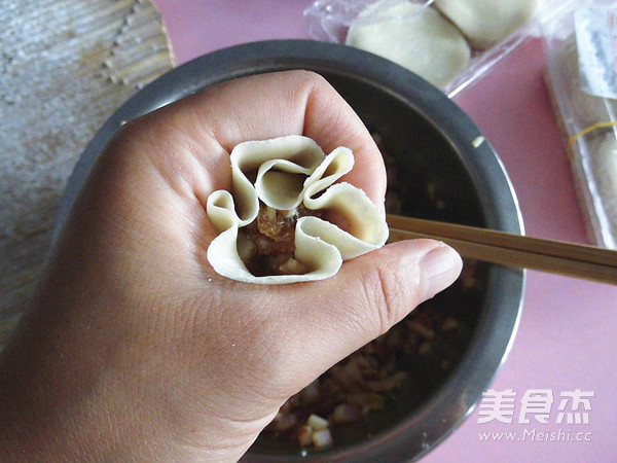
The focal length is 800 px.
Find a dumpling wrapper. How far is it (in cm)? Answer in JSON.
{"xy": [287, 190], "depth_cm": 25.0}
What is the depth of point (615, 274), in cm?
25.9
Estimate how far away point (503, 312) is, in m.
0.260
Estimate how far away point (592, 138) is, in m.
0.335
